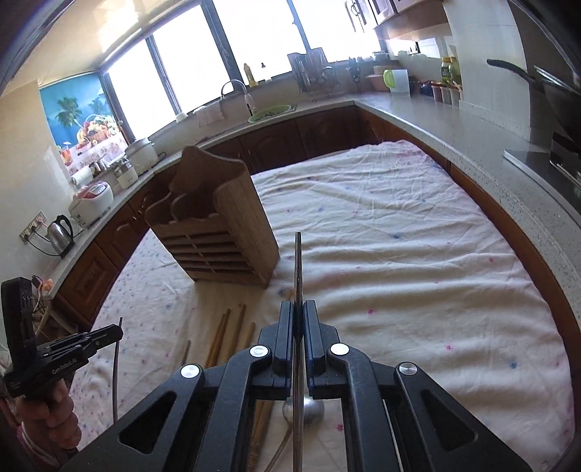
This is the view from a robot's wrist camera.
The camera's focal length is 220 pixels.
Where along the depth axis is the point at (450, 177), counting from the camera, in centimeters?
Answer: Roughly 36.1cm from the viewpoint.
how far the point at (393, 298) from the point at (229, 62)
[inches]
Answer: About 83.9in apart.
